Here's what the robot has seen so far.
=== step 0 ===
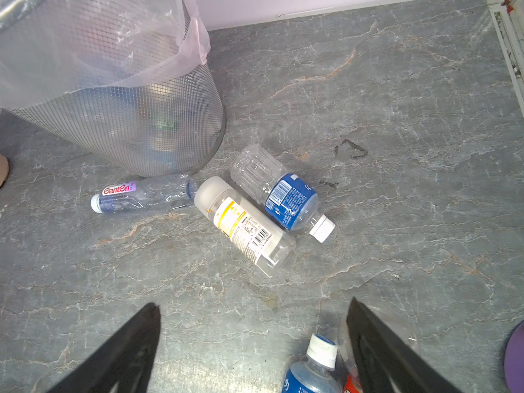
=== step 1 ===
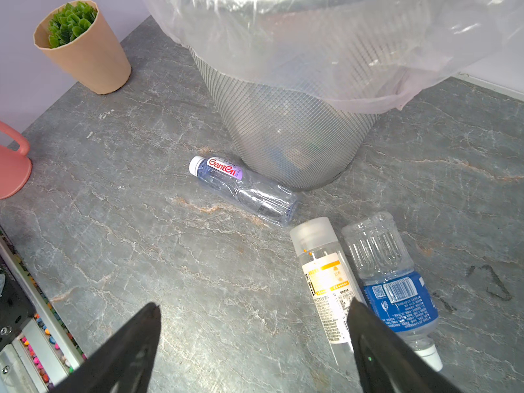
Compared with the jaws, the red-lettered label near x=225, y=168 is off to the left.
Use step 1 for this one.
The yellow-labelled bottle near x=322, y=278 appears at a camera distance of 26.1 centimetres.
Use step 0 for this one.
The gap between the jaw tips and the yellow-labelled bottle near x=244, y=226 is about 19.9 centimetres.
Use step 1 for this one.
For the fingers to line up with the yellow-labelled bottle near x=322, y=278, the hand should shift 8.5 centimetres right.
